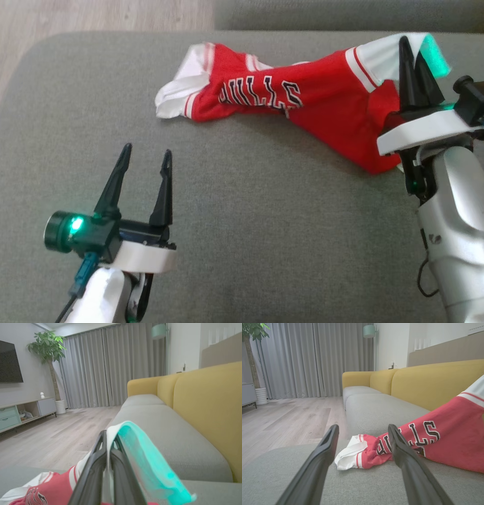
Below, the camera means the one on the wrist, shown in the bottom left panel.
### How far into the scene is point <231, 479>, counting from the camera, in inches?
17.9 in.

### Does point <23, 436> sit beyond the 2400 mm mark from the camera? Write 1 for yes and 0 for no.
0

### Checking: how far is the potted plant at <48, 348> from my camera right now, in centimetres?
277.2 cm.

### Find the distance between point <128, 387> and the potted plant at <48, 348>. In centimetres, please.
203.3 cm.

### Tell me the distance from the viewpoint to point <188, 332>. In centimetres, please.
176.5 cm.

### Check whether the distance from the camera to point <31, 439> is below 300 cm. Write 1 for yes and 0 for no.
1

